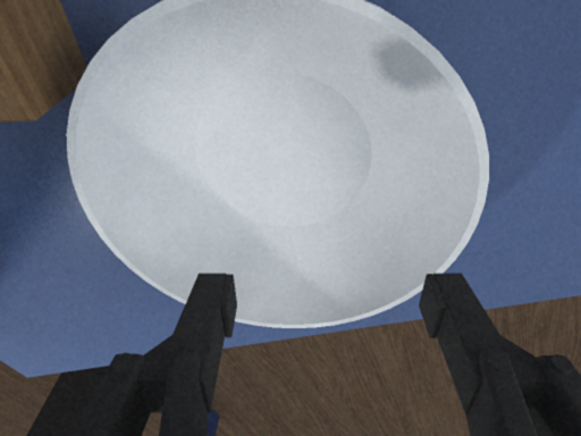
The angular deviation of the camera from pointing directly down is 41°.
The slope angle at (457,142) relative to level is 61°.
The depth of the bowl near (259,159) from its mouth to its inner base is 3.9 cm.
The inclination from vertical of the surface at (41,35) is 0°.
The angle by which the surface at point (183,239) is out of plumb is 48°.
